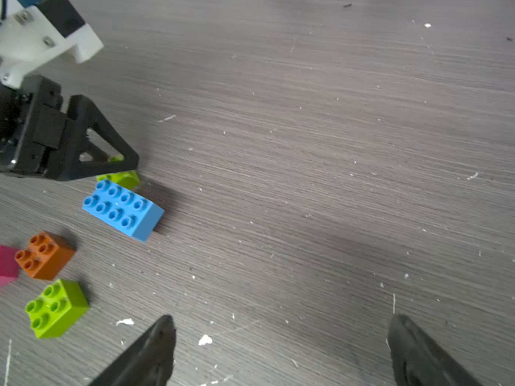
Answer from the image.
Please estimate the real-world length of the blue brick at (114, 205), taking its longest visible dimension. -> Roughly 6.8cm at its longest.
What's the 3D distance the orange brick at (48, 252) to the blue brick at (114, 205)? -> Roughly 8.3cm.
